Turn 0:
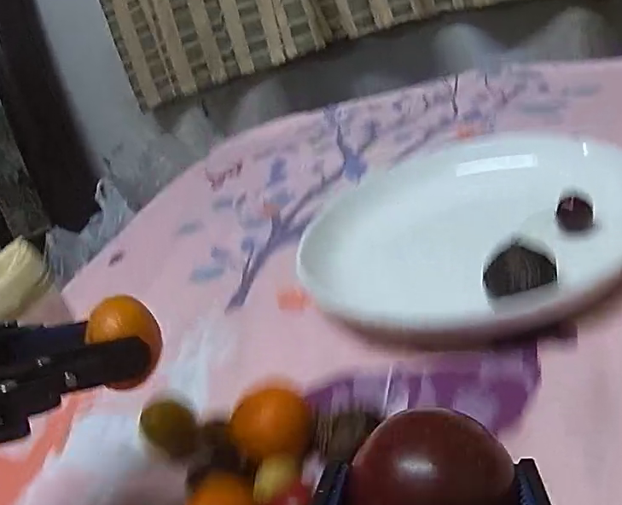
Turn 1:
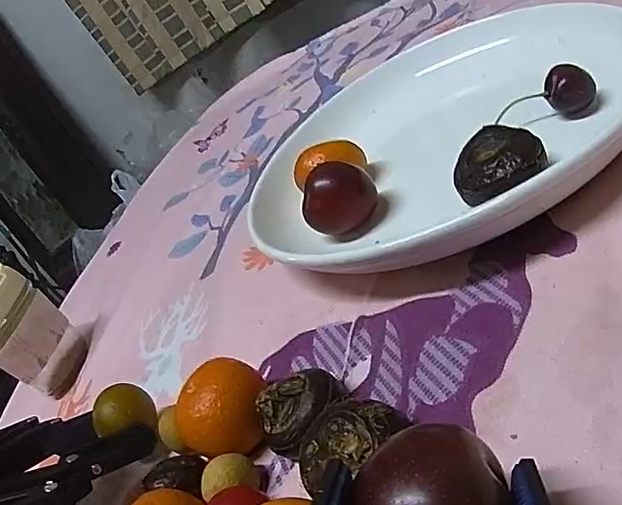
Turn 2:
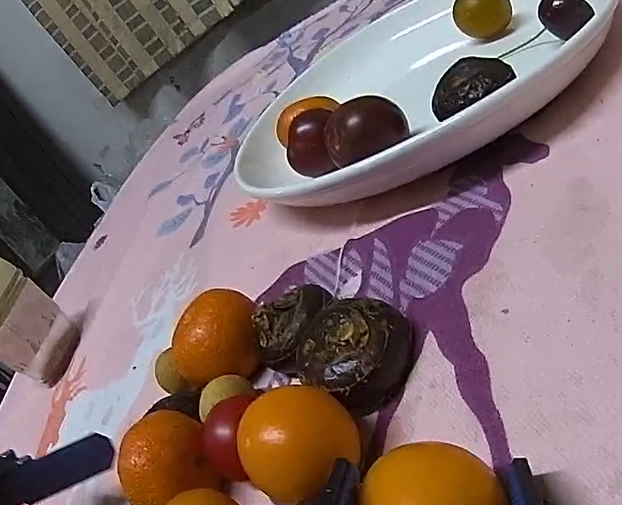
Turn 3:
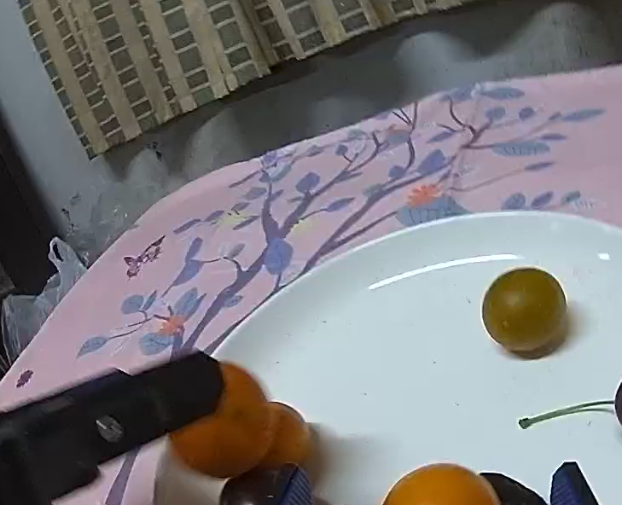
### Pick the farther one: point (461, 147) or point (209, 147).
point (209, 147)

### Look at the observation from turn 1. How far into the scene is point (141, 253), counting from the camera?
about 1.7 ft

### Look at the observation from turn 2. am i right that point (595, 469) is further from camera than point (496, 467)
no

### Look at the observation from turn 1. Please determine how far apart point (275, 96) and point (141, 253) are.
about 0.8 ft

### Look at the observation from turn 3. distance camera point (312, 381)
about 0.9 ft

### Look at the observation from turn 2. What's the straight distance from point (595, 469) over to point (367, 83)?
about 1.1 ft

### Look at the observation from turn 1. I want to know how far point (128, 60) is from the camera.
about 4.5 ft

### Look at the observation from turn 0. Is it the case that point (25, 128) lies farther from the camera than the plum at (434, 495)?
yes

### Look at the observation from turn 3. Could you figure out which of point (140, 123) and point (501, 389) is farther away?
point (140, 123)

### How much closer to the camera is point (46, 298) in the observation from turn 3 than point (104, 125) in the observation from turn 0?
1.3 ft

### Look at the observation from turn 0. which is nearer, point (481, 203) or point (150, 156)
point (481, 203)

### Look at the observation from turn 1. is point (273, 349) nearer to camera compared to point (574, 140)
no

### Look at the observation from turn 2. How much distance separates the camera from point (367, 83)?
about 1.3 ft

